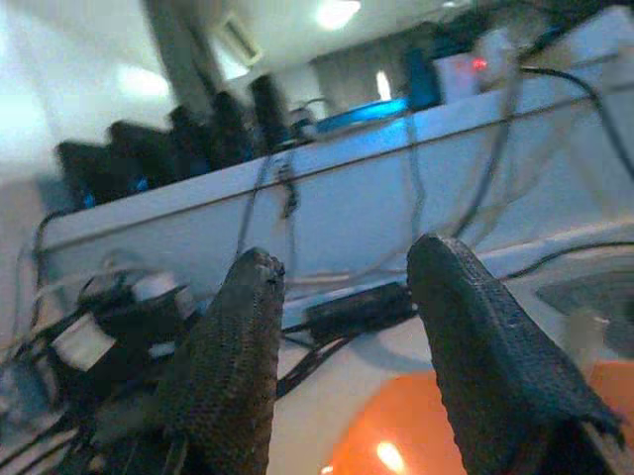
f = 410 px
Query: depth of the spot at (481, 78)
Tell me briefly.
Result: Around 20.0 inches.
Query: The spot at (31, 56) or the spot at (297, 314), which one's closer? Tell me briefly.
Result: Should be the spot at (297, 314).
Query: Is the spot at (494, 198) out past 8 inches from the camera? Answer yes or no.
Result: yes
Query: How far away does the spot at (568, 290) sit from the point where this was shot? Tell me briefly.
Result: It's roughly 17.3 inches from the lens.
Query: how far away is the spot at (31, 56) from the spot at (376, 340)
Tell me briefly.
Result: It's about 29.1 inches.
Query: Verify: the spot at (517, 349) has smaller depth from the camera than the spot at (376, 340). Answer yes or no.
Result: yes
